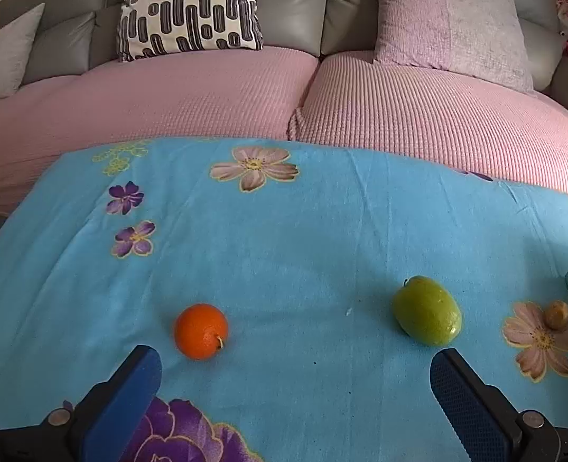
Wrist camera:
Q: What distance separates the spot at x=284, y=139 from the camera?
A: 45.4 cm
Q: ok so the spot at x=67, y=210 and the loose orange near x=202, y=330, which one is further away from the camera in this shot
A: the spot at x=67, y=210
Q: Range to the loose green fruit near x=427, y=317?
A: 18.3 cm
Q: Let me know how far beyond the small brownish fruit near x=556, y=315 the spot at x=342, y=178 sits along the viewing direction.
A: 13.1 cm
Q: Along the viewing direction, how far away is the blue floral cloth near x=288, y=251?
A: 25.3 cm
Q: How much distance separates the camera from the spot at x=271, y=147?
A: 35.9 cm
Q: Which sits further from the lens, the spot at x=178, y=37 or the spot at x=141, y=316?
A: the spot at x=178, y=37
